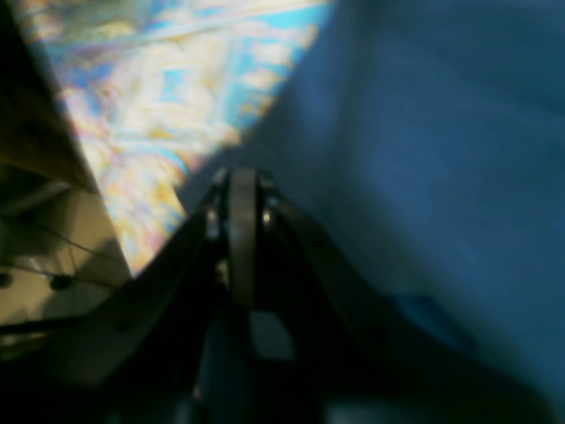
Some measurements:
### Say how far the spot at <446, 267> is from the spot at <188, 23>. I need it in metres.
0.225 metres

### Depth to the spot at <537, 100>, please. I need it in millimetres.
149 millimetres

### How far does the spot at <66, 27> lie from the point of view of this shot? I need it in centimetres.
27.5 centimetres

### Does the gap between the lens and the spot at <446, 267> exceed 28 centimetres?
No

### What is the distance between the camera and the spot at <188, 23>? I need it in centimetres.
22.5 centimetres

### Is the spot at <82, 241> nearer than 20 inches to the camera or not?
No

